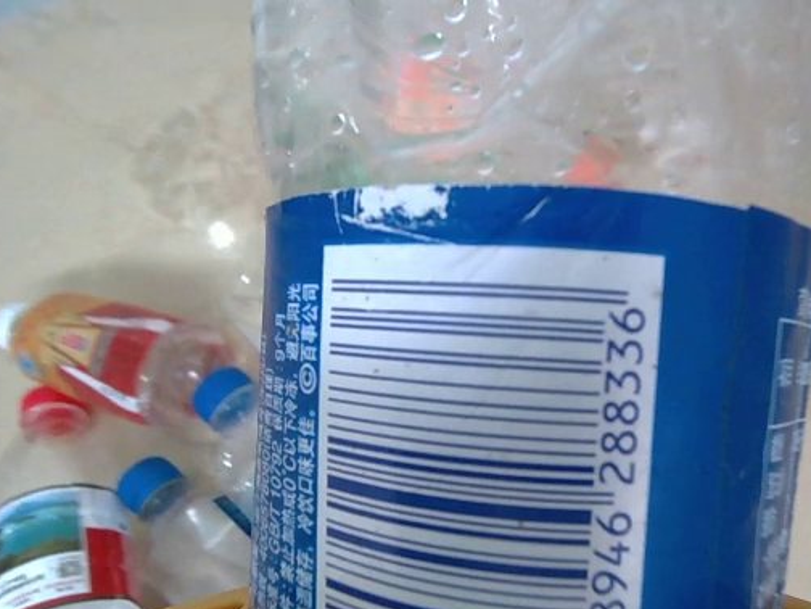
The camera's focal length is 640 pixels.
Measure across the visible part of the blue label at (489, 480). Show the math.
Actual size ≈ 5.1 cm
Endpoints: (258, 469), (791, 495)
Apparent size = √((791 - 258)² + (495 - 469)²) = 534 px
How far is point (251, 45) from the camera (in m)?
0.399
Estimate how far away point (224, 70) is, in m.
0.401
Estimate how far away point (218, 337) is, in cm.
36.4
